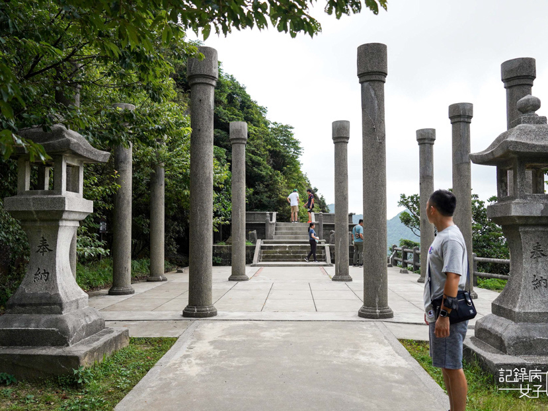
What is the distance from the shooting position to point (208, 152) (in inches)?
289

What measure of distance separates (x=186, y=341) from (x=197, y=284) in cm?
163

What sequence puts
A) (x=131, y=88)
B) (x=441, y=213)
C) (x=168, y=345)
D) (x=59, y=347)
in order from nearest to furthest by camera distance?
1. (x=441, y=213)
2. (x=59, y=347)
3. (x=168, y=345)
4. (x=131, y=88)

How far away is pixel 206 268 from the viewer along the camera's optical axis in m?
7.25

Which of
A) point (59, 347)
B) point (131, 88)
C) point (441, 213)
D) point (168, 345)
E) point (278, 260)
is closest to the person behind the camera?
point (441, 213)

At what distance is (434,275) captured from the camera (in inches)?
131

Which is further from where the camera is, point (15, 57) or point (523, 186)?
point (15, 57)

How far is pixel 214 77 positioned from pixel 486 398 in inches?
242

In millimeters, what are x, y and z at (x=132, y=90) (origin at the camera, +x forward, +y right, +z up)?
(7457, -2460, 1994)

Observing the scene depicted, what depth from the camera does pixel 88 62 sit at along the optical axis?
22.7 feet

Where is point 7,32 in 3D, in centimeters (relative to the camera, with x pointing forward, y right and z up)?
(524, -325, 211)

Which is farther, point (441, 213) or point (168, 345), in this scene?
point (168, 345)

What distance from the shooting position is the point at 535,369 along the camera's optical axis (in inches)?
165

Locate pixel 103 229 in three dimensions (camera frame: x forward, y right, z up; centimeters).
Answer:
(1238, -492, -70)

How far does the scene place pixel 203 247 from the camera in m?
7.27

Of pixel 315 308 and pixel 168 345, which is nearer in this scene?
pixel 168 345

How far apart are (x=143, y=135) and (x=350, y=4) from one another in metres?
4.17

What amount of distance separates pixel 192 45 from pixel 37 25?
7.22 feet

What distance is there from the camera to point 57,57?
20.2 feet

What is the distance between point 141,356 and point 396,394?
3.02 m

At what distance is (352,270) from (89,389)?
1286 cm

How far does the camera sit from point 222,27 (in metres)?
4.10

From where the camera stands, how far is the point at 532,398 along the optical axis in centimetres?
400
